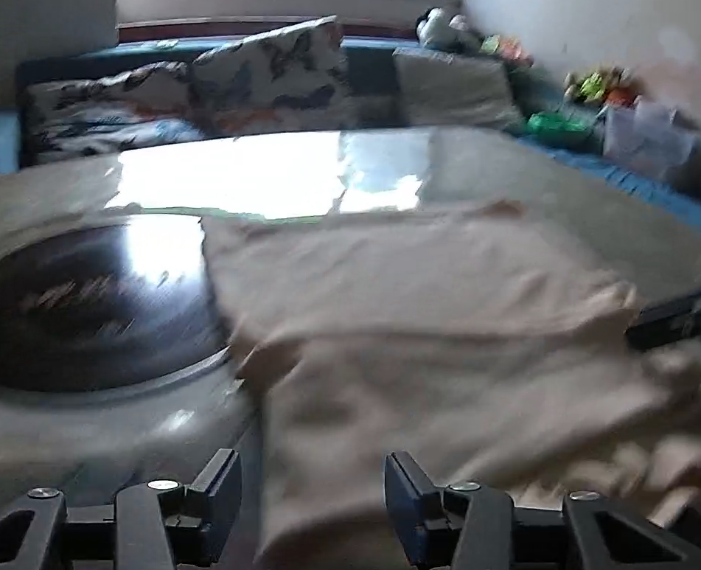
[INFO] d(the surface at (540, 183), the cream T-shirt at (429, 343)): 42cm
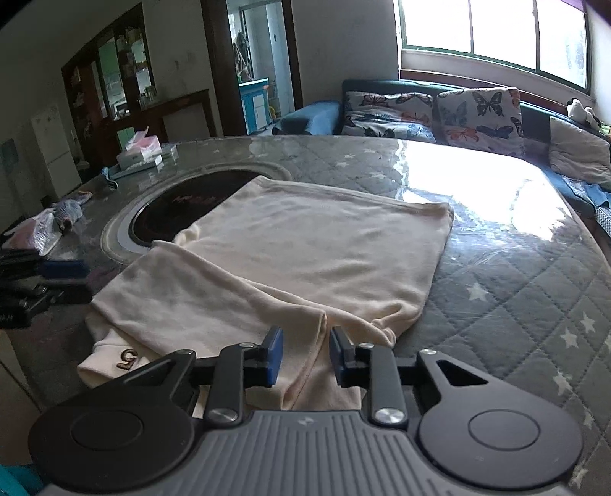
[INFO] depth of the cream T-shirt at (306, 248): 28cm
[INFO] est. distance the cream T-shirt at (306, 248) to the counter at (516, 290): 21cm
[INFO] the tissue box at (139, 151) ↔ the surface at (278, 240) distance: 59cm
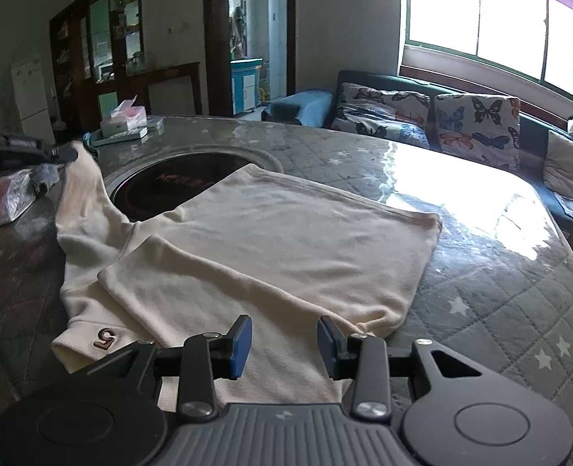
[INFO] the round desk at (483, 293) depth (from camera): 24cm
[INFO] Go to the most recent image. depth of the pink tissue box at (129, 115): 67cm
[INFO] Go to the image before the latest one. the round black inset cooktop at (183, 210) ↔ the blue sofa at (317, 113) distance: 139cm
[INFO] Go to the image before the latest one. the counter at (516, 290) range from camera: 21cm
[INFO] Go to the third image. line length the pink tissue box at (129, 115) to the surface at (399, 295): 76cm
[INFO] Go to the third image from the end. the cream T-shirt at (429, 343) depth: 26cm
